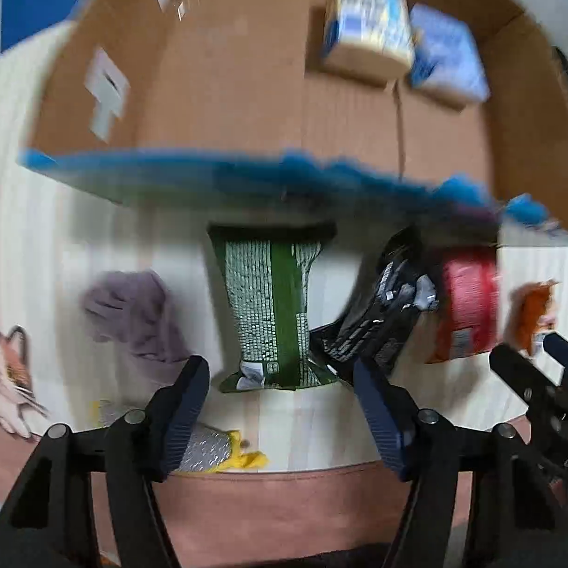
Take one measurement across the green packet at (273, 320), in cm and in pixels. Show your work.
Physical size ~ 10.3 cm
Edge pixels: (271, 226), (275, 388)
Size in pixels = sqrt((275 - 271)**2 + (388 - 226)**2) = 162 px
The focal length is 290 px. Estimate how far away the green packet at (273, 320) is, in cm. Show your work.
Distance from the camera = focal length * physical size / size in pixels = 290 * 10.3 / 162 = 18.4 cm
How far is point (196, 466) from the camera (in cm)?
20.1
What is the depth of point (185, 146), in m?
0.180
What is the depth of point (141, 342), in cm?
17.0
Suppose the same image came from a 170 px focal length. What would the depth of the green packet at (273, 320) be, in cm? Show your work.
Distance from the camera = focal length * physical size / size in pixels = 170 * 10.3 / 162 = 10.8 cm
